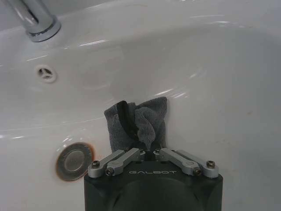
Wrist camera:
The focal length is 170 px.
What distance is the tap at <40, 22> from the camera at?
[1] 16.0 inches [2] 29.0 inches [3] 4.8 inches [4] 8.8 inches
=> [4] 8.8 inches
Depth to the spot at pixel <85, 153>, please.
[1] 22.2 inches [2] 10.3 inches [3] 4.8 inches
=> [2] 10.3 inches
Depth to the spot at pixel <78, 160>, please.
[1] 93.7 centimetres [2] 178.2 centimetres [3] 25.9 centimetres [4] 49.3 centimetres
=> [3] 25.9 centimetres
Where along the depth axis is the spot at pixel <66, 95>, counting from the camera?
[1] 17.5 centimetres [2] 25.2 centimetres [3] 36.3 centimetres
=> [2] 25.2 centimetres
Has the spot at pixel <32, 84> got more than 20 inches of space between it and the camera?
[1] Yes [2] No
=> [2] No
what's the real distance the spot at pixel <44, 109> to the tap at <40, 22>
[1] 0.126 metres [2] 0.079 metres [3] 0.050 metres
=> [1] 0.126 metres
